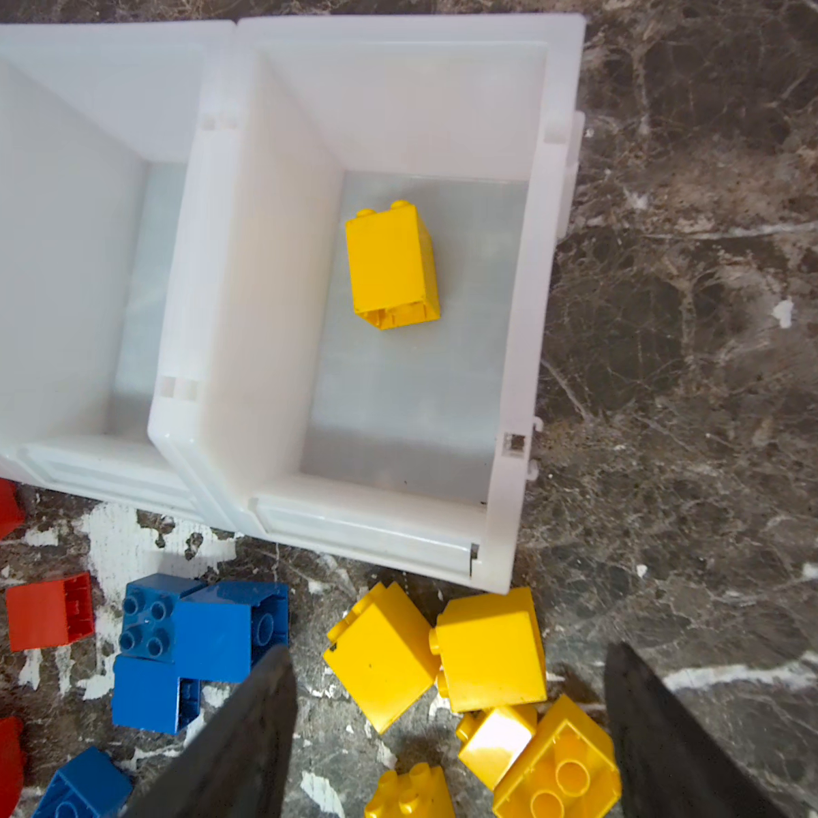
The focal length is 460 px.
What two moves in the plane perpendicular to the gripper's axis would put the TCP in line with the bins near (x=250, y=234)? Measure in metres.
It's 0.070 metres to the left and 0.065 metres up in the gripper's frame.
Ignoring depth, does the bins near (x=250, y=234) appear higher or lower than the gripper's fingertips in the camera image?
In the camera image, the bins near (x=250, y=234) appears higher than the gripper's fingertips.
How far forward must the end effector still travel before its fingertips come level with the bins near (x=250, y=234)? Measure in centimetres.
Around 11.7 centimetres to go.
